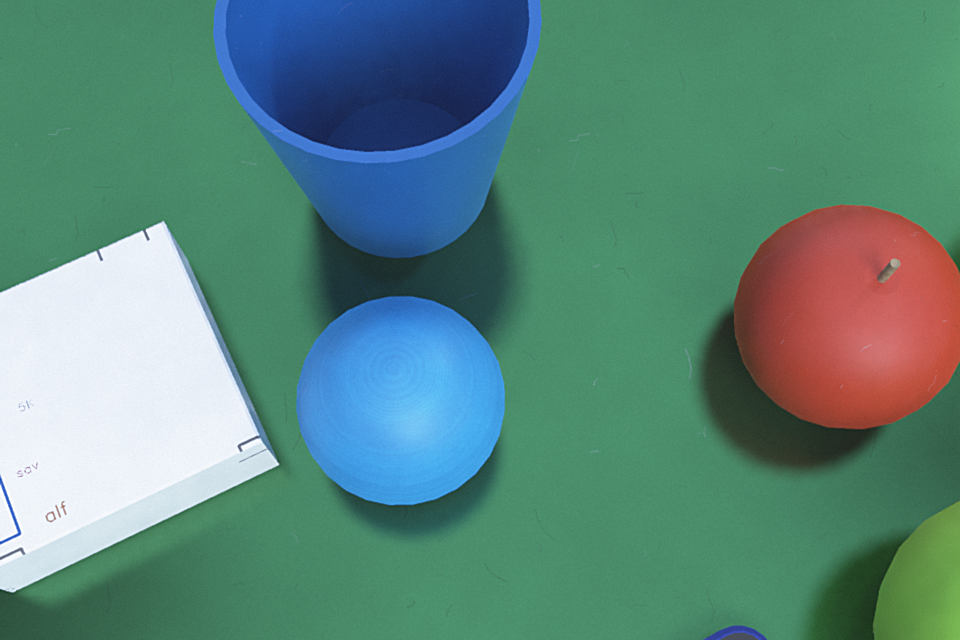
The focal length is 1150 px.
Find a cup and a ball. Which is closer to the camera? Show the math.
Cup: at (383, 104), depth ≈ 37.3 cm
Ball: at (400, 400), depth ≈ 28.5 cm
Comparison: 28.5 < 37.3
Closer: ball
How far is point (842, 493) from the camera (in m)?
0.33
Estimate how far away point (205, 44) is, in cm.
38.5
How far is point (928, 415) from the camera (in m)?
0.34
